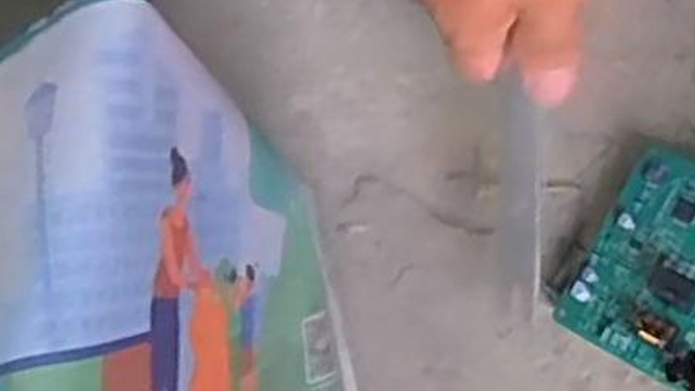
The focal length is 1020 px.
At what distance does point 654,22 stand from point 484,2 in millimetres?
203

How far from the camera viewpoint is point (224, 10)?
554 mm

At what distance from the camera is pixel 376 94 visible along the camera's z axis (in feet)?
1.766

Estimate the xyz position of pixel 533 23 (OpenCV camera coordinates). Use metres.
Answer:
(0.072, -0.066, 0.391)

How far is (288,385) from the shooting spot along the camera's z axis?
361 mm

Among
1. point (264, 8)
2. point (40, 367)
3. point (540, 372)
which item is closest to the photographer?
point (40, 367)

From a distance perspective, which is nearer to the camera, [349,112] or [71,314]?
[71,314]

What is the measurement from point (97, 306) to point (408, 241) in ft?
0.942

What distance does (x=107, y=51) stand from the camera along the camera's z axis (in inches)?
9.69

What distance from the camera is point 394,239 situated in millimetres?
512

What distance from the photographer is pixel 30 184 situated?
24.0cm

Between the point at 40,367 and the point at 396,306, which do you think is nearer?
the point at 40,367

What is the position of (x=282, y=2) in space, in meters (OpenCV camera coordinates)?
(-0.035, -0.105, 0.555)

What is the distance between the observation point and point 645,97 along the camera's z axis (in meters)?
0.528

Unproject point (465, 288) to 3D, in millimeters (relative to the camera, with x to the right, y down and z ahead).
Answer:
(58, 46, 501)

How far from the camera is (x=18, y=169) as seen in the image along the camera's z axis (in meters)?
0.245

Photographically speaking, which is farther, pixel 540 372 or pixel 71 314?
pixel 540 372

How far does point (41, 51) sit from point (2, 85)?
0.64 inches

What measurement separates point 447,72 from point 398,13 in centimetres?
4.4

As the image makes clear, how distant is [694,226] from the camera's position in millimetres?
467

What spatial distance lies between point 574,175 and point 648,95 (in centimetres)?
6.1

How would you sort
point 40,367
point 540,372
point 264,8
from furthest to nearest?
1. point 264,8
2. point 540,372
3. point 40,367
